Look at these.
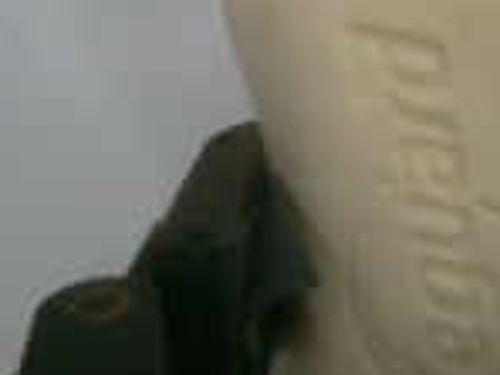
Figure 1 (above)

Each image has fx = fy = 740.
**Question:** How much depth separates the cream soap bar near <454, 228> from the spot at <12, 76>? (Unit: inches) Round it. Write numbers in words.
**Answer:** four inches

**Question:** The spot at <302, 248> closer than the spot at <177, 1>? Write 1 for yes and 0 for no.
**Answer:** 1

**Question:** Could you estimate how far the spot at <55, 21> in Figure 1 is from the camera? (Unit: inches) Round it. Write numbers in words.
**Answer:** seven inches

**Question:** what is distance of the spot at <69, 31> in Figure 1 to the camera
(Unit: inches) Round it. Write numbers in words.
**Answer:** seven inches

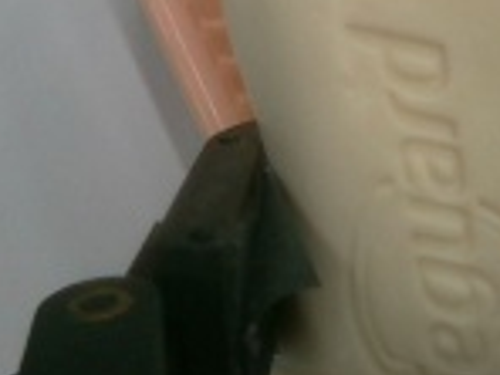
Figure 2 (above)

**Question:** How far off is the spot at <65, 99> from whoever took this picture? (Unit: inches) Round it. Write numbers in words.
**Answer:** seven inches

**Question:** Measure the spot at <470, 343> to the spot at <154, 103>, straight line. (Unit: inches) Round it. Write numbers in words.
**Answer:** five inches

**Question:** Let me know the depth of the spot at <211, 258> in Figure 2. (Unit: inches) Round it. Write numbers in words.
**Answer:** three inches

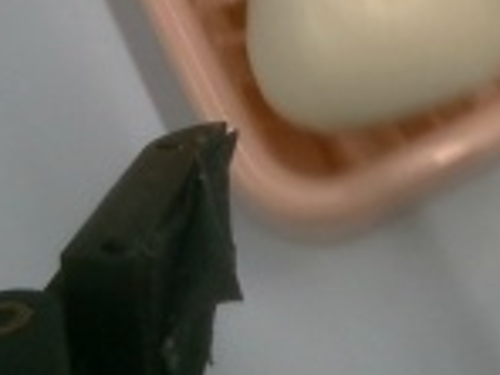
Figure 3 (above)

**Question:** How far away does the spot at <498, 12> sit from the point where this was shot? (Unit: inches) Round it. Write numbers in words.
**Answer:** five inches

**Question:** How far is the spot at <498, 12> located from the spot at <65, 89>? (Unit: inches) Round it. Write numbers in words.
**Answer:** four inches

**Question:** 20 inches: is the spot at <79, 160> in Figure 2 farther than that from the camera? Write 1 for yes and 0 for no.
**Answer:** 0

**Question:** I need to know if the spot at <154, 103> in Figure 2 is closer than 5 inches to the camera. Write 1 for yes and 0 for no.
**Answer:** 0

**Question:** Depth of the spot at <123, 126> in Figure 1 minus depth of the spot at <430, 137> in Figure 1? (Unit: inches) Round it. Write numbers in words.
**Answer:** four inches

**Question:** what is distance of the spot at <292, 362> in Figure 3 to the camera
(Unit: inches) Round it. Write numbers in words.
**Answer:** six inches

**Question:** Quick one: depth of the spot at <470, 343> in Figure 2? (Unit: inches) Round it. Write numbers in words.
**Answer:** three inches

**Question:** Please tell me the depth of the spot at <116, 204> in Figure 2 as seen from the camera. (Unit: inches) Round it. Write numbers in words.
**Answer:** seven inches

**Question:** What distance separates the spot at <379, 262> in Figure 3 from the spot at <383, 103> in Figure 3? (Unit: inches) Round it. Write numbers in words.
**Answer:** two inches

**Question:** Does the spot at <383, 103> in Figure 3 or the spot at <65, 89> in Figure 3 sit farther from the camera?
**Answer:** the spot at <65, 89> in Figure 3

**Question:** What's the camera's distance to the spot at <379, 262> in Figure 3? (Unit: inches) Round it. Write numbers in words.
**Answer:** seven inches

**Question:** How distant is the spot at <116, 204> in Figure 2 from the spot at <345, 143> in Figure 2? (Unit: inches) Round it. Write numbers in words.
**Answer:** five inches

